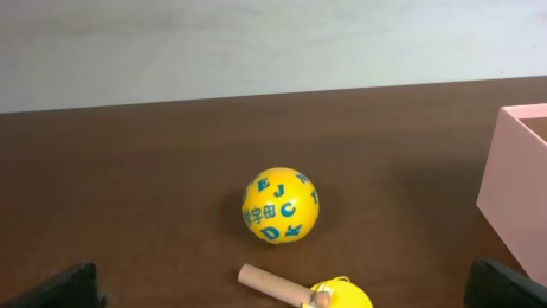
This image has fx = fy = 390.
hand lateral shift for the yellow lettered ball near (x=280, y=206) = 0.2 inches left
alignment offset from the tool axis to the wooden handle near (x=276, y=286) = 0.3 inches left; 5.7 inches down
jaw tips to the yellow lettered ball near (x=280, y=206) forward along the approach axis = 7.0 inches
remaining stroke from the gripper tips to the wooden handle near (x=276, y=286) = 5.4 inches
